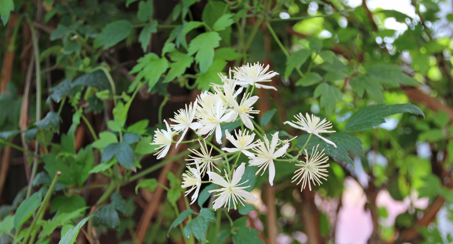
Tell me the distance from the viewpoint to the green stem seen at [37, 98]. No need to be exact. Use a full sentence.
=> The camera sees the green stem seen at [37, 98] at a depth of 11 in.
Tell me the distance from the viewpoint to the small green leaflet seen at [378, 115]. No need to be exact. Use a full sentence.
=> The camera sees the small green leaflet seen at [378, 115] at a depth of 8 in.
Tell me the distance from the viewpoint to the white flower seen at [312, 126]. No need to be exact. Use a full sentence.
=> The camera sees the white flower seen at [312, 126] at a depth of 7 in.
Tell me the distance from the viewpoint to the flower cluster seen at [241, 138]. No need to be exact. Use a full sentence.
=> The camera sees the flower cluster seen at [241, 138] at a depth of 6 in.
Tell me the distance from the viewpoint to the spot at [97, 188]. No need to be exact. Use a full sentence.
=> The camera sees the spot at [97, 188] at a depth of 13 in.
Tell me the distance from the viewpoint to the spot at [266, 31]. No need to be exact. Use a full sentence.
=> The camera sees the spot at [266, 31] at a depth of 14 in.
